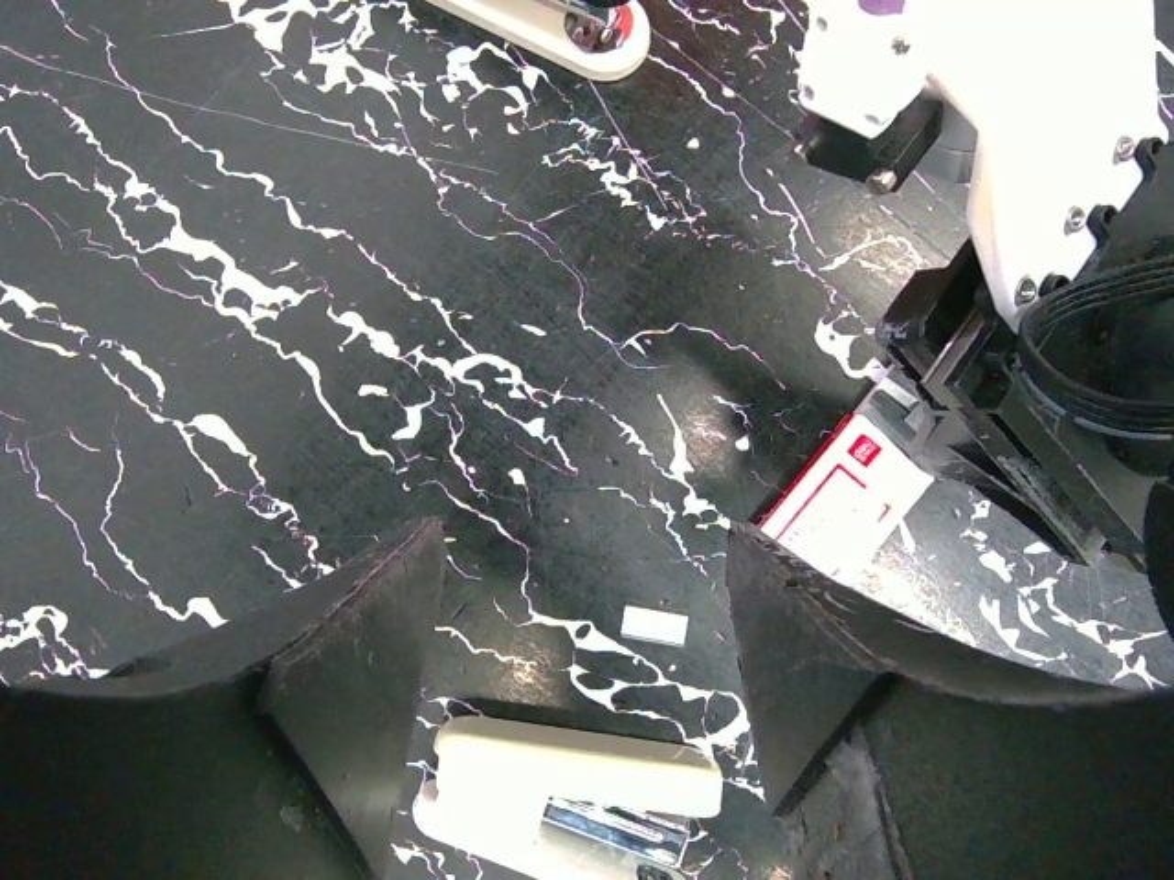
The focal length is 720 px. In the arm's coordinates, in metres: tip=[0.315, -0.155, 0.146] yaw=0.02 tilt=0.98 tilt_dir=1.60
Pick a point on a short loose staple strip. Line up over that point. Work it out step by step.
Short loose staple strip: at (655, 626)
Spot straight below the gripper: (588, 536)
Error right in the picture ~ 0.026 m
Error up in the picture ~ -0.035 m
Picture right, in the arm's axes = (cos(yaw), sin(yaw)) = (cos(0.02), sin(0.02)) = (1.000, 0.020)
Picture up, in the arm's axes = (-sin(yaw), cos(yaw)) = (-0.020, 1.000)
Move = error right * picture right + error up * picture up = 0.026 * (1.000, 0.020) + (-0.035) * (-0.020, 1.000) = (0.027, -0.034) m
New position = tip + move = (0.315, -0.155) + (0.027, -0.034) = (0.342, -0.189) m
Distance to move = sqrt(0.027**2 + (-0.034)**2) = 0.043 m
Lined up to begin with (within 0.02 m)? 0.043 >= 0.02, so no
